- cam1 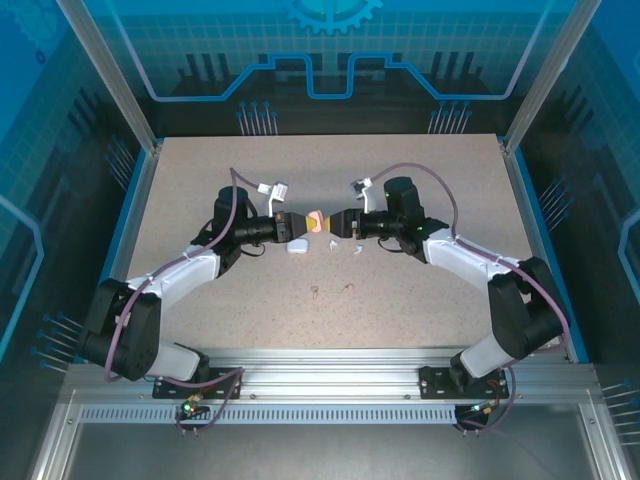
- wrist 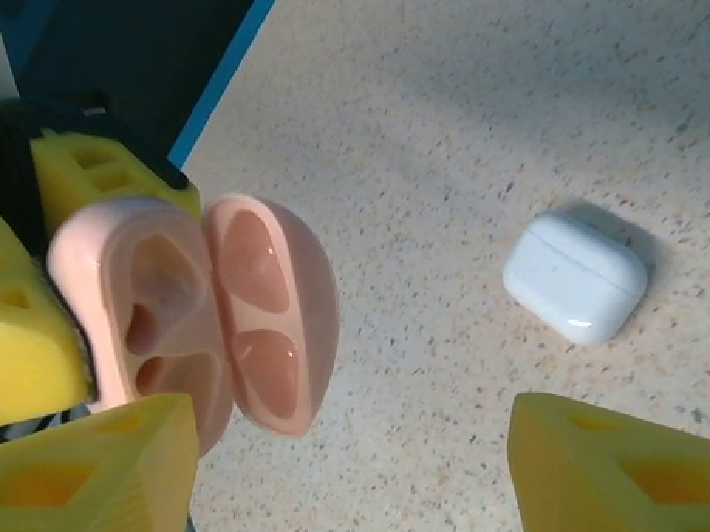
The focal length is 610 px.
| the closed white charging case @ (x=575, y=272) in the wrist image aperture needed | 5.5 centimetres |
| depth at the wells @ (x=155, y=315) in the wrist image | 10.5 centimetres |
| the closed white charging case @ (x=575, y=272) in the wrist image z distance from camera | 24.6 centimetres |
